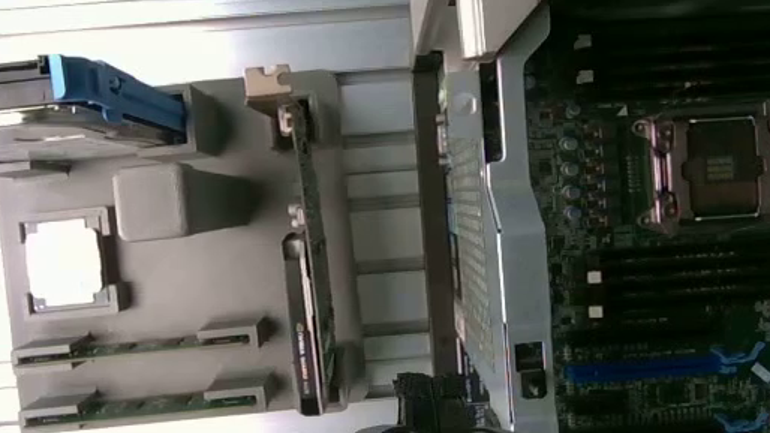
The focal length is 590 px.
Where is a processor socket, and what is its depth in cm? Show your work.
Position in the image: (721, 156)
Endpoints: (712, 107), (721, 219)
Size in the image = √((721 - 712)² + (219 - 107)²) = 112 px
Physical size ≈ 6.7 cm
Distance = focal length × physical size / size in the image = 590 × 6.7 / 112 = 35.3 cm
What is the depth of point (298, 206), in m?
0.29
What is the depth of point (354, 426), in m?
0.37
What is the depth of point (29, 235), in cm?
34.8
